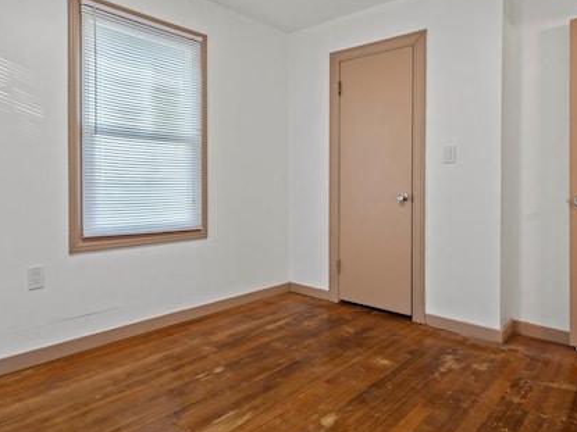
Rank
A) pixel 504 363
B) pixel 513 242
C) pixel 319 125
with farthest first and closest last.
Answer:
pixel 319 125
pixel 513 242
pixel 504 363

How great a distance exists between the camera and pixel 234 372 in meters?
2.40

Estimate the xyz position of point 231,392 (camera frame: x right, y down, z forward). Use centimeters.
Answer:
(-30, 89, 218)

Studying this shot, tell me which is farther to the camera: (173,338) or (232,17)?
(232,17)

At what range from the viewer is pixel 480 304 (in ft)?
10.4

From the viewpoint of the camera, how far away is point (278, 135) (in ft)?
13.3

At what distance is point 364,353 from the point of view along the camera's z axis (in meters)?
2.77

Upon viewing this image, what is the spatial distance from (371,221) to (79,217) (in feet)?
7.57

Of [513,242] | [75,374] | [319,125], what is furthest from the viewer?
[319,125]

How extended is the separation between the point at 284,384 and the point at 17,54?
234 centimetres

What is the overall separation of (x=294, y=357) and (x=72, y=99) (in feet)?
6.86

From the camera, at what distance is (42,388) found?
2117mm

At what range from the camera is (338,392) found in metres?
2.24

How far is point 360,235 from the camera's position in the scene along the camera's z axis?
3.75m

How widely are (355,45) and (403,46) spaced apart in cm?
45

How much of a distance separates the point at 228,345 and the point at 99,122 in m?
1.69

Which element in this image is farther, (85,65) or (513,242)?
(513,242)

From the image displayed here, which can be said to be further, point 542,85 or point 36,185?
point 542,85

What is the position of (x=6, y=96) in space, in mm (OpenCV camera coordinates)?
(-1571, -664, 2139)

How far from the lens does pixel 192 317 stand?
328 cm

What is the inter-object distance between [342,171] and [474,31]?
1447 millimetres

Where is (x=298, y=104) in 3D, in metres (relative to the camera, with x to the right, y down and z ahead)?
(0.08, -1.09, 4.09)

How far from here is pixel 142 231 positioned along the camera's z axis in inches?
114
